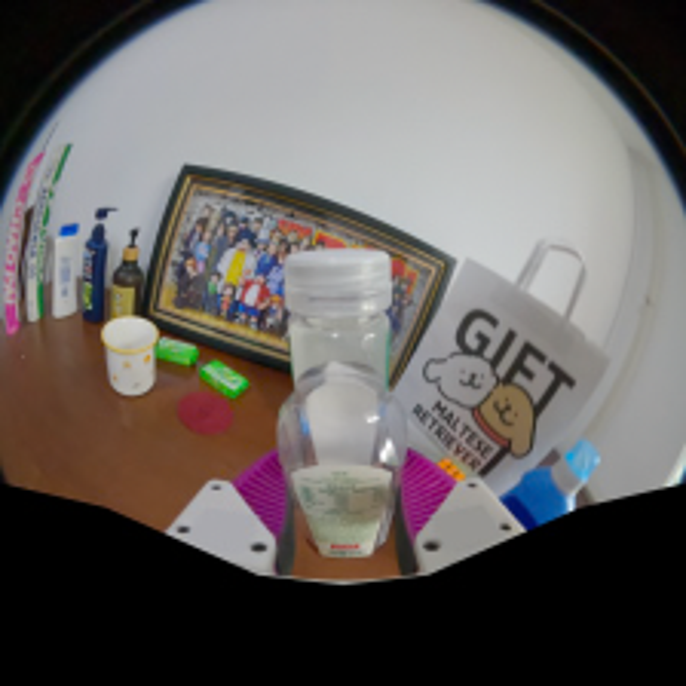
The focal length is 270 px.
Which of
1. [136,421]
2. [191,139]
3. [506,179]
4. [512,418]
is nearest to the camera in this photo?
[136,421]

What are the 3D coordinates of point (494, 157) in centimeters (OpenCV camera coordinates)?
(39.2, -48.1, 48.3)

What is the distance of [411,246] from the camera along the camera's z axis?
492 mm

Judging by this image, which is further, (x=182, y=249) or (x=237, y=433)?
(x=182, y=249)

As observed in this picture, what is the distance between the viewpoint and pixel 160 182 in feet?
1.33

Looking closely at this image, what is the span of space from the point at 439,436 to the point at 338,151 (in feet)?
1.92

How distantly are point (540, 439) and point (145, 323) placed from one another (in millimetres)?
625

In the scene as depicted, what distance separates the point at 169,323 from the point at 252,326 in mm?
180

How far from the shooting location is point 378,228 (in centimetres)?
47.0

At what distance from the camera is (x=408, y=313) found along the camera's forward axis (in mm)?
556

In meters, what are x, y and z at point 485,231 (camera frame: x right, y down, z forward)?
(0.358, -0.281, 0.570)

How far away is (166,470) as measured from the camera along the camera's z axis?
0.24 meters

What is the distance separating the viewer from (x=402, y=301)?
1.793 ft

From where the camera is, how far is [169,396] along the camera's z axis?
34.3cm

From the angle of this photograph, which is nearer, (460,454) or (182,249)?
(460,454)

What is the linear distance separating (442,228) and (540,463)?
1.728ft

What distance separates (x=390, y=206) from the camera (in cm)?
51.8

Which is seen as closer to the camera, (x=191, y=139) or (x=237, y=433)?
(x=237, y=433)

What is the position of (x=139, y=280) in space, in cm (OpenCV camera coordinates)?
(-38.5, -11.5, 38.0)

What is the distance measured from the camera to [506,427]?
1.102 feet

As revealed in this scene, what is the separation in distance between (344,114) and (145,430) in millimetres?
682

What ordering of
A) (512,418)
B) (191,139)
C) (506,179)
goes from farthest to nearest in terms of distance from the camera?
(506,179), (191,139), (512,418)

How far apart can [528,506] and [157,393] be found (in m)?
0.55
